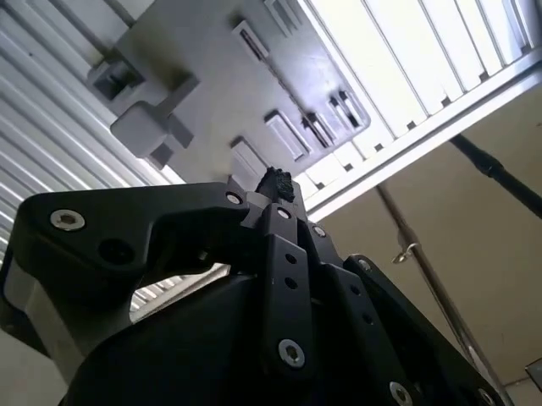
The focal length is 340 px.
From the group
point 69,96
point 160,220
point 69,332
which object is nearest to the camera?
point 69,332

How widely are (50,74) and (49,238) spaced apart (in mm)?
352

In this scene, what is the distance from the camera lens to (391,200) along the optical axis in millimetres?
655

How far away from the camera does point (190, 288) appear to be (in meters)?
0.491

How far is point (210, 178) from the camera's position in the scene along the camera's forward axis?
389 mm

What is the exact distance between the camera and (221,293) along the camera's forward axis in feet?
0.256

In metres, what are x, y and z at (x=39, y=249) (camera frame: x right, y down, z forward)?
(-0.045, 0.009, 0.064)

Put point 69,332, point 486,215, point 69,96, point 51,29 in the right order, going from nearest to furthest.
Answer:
point 69,332 < point 51,29 < point 69,96 < point 486,215

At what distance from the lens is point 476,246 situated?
1423 millimetres

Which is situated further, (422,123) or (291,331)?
(422,123)

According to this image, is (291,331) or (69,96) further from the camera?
(69,96)

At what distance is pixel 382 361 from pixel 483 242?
1606 mm

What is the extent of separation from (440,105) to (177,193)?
33.8cm

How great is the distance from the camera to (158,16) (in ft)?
0.995

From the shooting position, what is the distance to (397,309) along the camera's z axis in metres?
0.098

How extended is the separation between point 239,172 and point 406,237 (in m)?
0.333

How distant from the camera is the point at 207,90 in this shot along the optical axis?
33.5cm

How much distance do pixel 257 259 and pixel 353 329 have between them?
0.033m

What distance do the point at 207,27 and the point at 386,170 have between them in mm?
241

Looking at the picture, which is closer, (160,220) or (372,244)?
(160,220)

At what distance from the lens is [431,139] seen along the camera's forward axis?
364 millimetres

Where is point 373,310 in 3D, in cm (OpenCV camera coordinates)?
(2.7, 2.8, 8.6)

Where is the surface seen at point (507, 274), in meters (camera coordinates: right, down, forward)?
(1.063, 0.323, 1.482)
